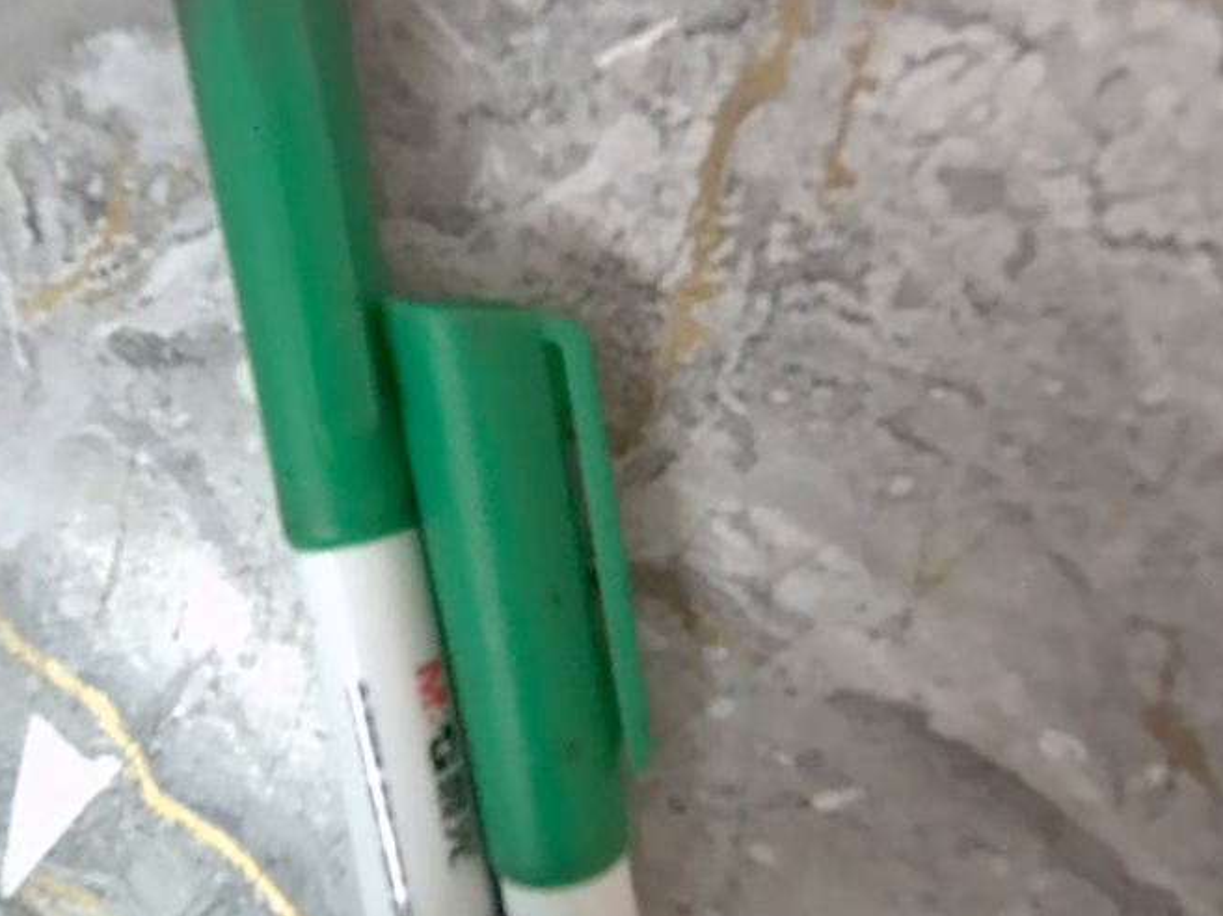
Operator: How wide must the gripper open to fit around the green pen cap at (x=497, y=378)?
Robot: 0.5 in
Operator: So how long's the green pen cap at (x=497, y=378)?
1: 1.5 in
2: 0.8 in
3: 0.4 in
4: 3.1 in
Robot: 1
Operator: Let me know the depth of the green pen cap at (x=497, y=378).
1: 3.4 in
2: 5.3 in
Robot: 1
